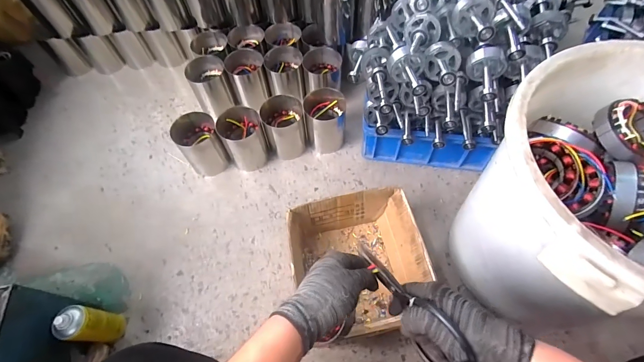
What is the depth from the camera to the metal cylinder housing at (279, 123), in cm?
96.9
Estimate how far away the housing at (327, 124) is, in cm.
97.1
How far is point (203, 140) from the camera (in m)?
0.898
